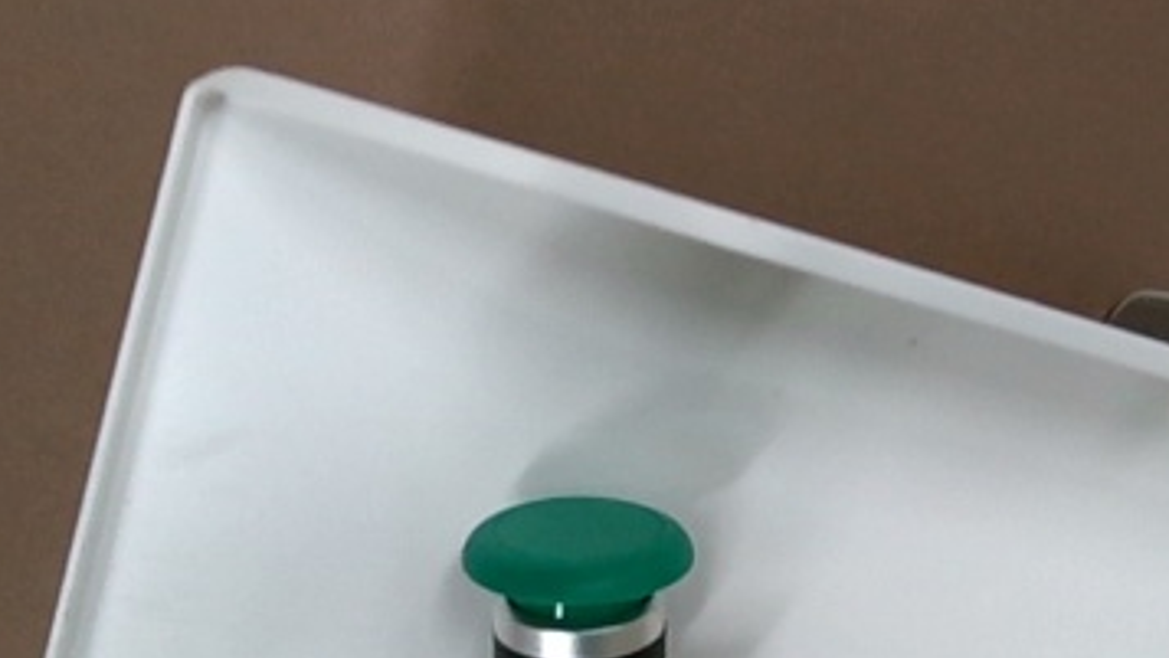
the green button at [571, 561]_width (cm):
3.8
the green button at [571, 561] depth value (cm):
21.2
